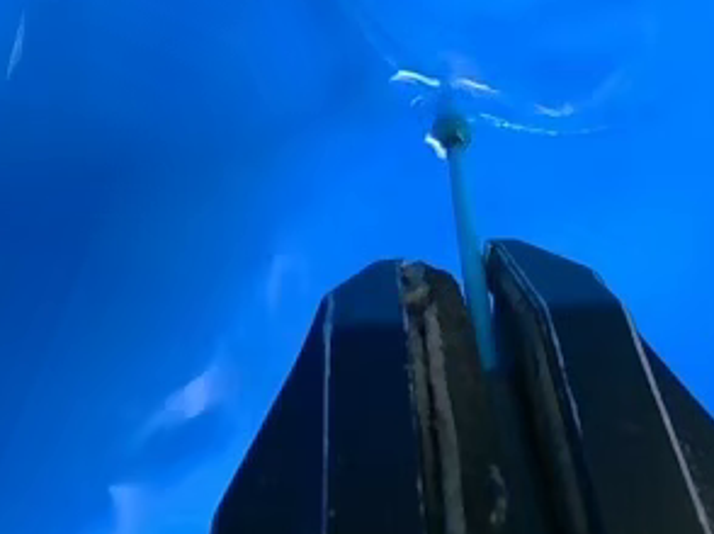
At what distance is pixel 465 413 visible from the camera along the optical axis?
68 millimetres

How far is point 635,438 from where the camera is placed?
0.208 ft

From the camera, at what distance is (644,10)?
0.16m

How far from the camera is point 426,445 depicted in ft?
0.22

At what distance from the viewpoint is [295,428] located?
0.07 metres

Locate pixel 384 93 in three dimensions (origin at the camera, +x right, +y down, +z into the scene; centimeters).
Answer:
(0.4, -2.6, 13.9)

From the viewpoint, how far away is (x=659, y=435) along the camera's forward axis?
0.06 meters

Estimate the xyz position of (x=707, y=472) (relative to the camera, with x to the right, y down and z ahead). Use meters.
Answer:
(0.023, 0.013, 0.062)

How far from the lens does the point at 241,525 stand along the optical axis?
0.06 meters

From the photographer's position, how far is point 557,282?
7.8cm

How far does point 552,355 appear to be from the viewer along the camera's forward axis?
70 mm

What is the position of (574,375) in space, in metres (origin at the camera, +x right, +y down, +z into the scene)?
(0.015, 0.008, 0.068)
